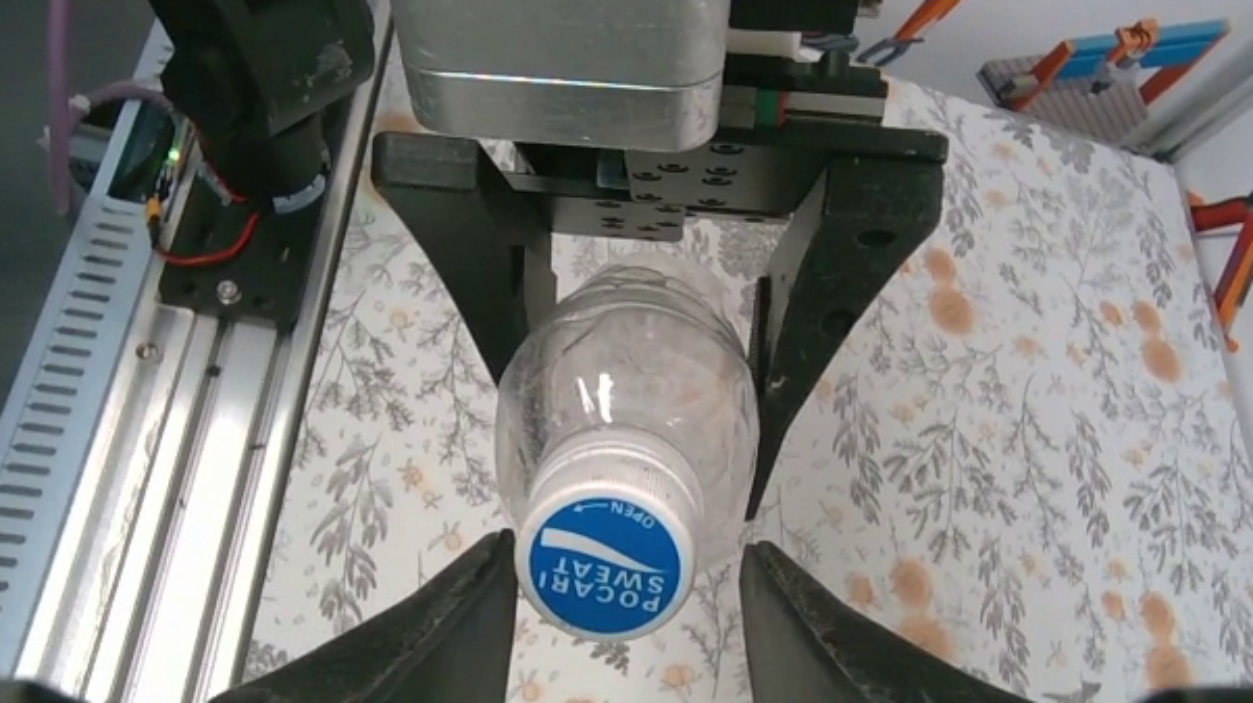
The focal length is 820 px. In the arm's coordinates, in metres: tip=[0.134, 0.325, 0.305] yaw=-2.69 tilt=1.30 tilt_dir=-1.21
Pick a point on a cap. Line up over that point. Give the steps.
Cap: at (606, 554)
Spot straight below the gripper: (627, 557)
Error right in the picture ≈ -0.008 m
Error up in the picture ≈ -0.005 m
Picture right, in the arm's axes = (cos(yaw), sin(yaw)) = (cos(-2.69), sin(-2.69)) = (-0.900, -0.436)
Picture up, in the arm's axes = (-sin(yaw), cos(yaw)) = (0.436, -0.900)
Move = error right * picture right + error up * picture up = -0.008 * (-0.900, -0.436) + (-0.005) * (0.436, -0.900) = (0.005, 0.008) m
New position = tip + move = (0.134, 0.325) + (0.005, 0.008) = (0.139, 0.333) m
Length of the move = sqrt(0.005^2 + 0.008^2) = 0.009 m
Lined up before the move (within 0.02 m)? 0.009 < 0.02, so yes
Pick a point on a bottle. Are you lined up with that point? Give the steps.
Bottle: at (625, 429)
Spot straight below the gripper: (627, 557)
Error right in the picture ≈ -0.003 m
Error up in the picture ≈ 0.021 m
Picture right, in the arm's axes = (cos(yaw), sin(yaw)) = (cos(-2.69), sin(-2.69)) = (-0.900, -0.436)
Picture up, in the arm's axes = (-sin(yaw), cos(yaw)) = (0.436, -0.900)
Move = error right * picture right + error up * picture up = -0.003 * (-0.900, -0.436) + 0.021 * (0.436, -0.900) = (0.012, -0.018) m
New position = tip + move = (0.134, 0.325) + (0.012, -0.018) = (0.146, 0.307) m
Length of the move = sqrt(0.012^2 + (-0.018)^2) = 0.022 m
Lined up (within 0.02 m)? 0.022 >= 0.02, so no
